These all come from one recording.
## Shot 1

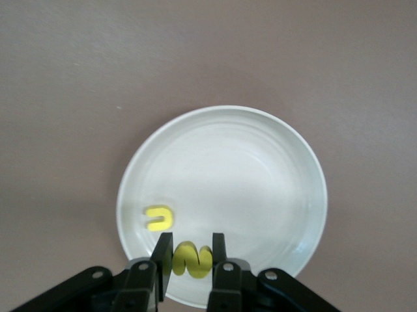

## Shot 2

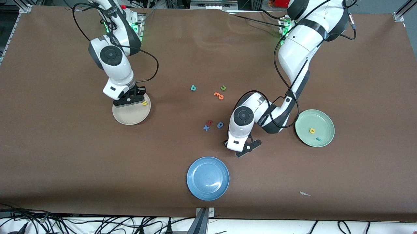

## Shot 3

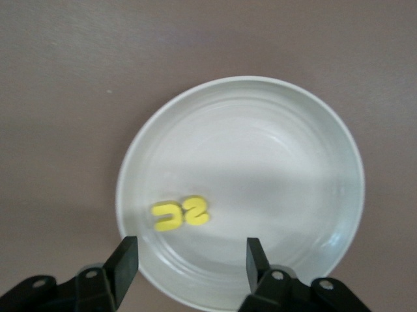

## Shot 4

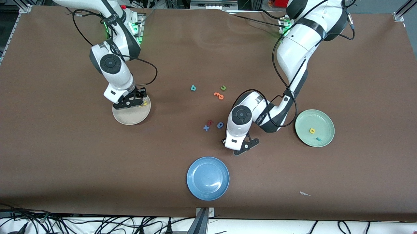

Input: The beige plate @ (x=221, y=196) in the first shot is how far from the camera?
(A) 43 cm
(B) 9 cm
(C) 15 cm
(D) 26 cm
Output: (D)
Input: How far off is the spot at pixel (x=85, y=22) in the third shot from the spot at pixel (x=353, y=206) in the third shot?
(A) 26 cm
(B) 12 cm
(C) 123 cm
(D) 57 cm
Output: (A)
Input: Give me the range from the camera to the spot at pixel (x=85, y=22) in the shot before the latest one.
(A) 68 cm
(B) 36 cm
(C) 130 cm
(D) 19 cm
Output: (D)
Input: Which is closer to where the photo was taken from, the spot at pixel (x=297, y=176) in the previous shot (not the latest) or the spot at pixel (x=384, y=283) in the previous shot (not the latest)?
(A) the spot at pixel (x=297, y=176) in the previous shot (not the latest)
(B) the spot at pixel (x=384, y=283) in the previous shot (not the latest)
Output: (A)
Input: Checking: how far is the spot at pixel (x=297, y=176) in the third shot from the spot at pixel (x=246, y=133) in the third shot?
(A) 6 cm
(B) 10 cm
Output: (A)
